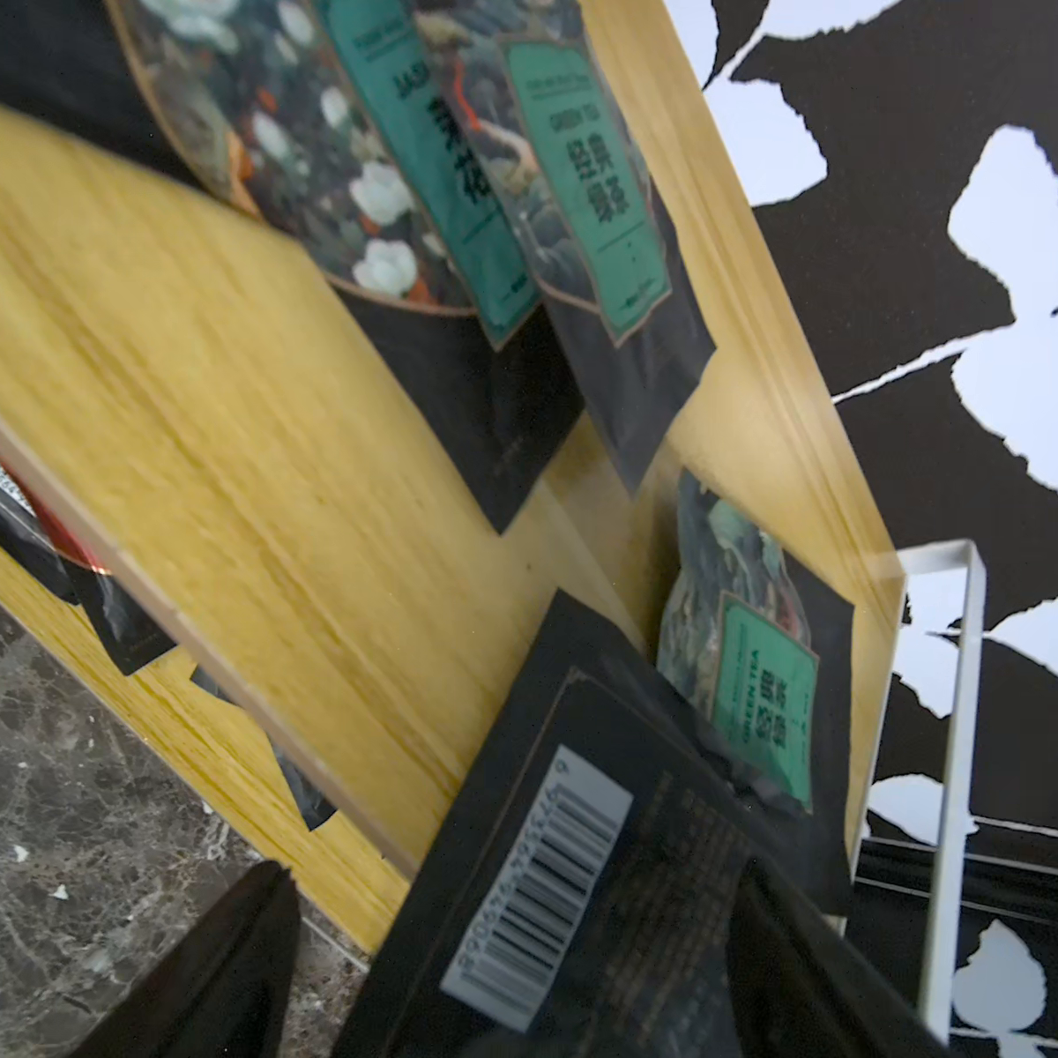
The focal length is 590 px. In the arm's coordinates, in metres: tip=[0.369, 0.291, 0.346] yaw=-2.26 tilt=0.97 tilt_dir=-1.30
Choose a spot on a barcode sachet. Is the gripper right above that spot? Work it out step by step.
Barcode sachet: at (617, 808)
Spot straight below the gripper: (508, 882)
Offset right in the picture ≈ 0.012 m
Offset up in the picture ≈ 0.011 m
Picture right, in the arm's axes = (cos(yaw), sin(yaw)) = (cos(-2.26), sin(-2.26)) = (-0.636, -0.772)
Picture up, in the arm's axes = (-sin(yaw), cos(yaw)) = (0.772, -0.636)
Move = offset right × picture right + offset up × picture up = 0.012 × (-0.636, -0.772) + 0.011 × (0.772, -0.636) = (0.001, -0.016) m
Goal = tip + move = (0.369, 0.291) + (0.001, -0.016) = (0.370, 0.275) m
Distance to move = √(0.001² + (-0.016)²) = 0.016 m
Lined up (within 0.02 m)? 0.016 < 0.02, so yes
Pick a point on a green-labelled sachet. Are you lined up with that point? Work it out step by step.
Green-labelled sachet: at (762, 683)
Spot straight below the gripper: (508, 882)
Offset right in the picture ≈ 0.067 m
Offset up in the picture ≈ 0.032 m
Picture right, in the arm's axes = (cos(yaw), sin(yaw)) = (cos(-2.26), sin(-2.26)) = (-0.636, -0.772)
Picture up, in the arm's axes = (-sin(yaw), cos(yaw)) = (0.772, -0.636)
Move = offset right × picture right + offset up × picture up = 0.067 × (-0.636, -0.772) + 0.032 × (0.772, -0.636) = (-0.018, -0.072) m
Goal = tip + move = (0.369, 0.291) + (-0.018, -0.072) = (0.351, 0.219) m
Distance to move = √((-0.018)² + (-0.072)²) = 0.074 m
Lined up (within 0.02 m)? 0.074 ≥ 0.02, so no
